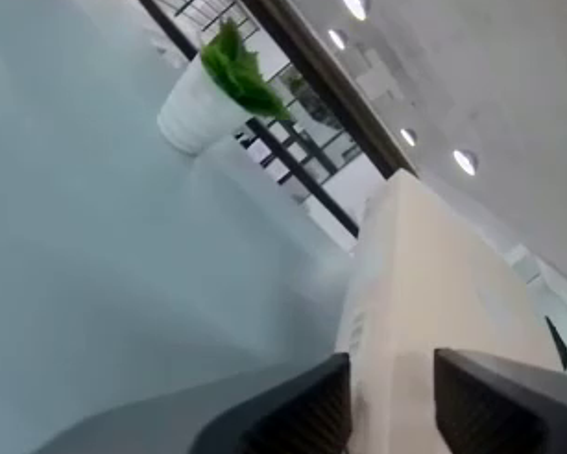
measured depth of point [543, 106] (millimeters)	2380
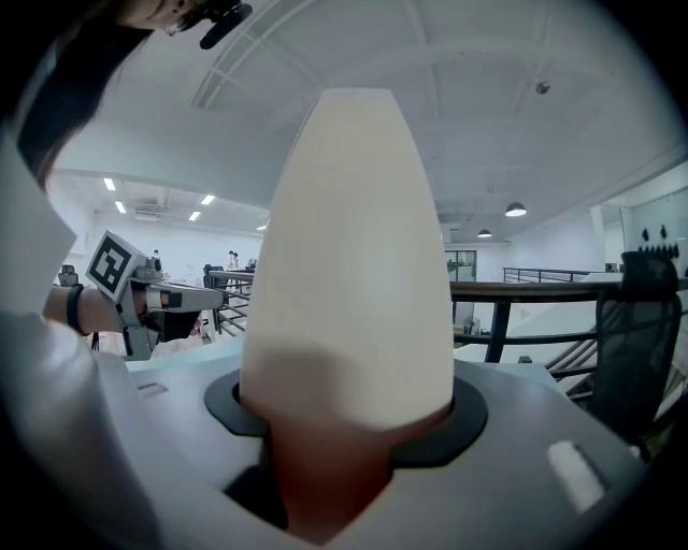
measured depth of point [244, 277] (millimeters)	1366
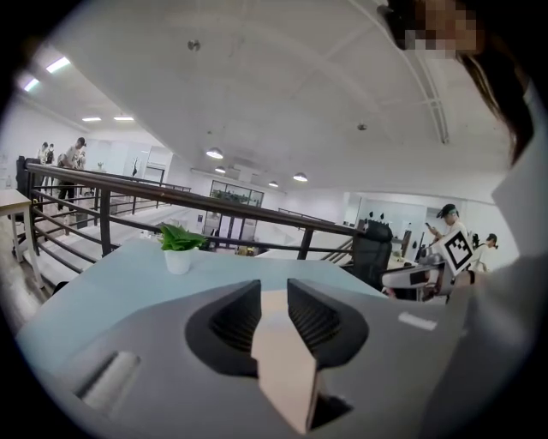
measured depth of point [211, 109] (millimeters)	2725
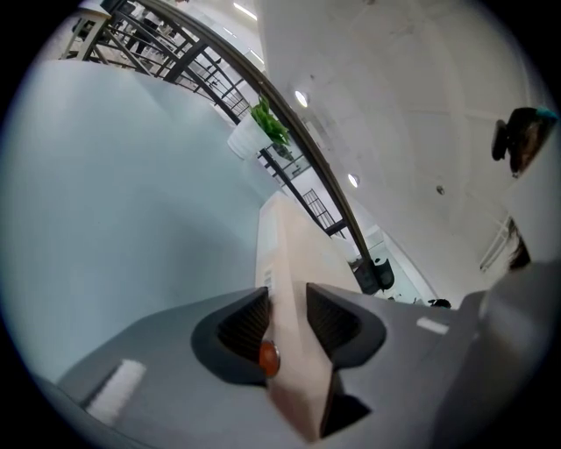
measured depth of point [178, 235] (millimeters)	98
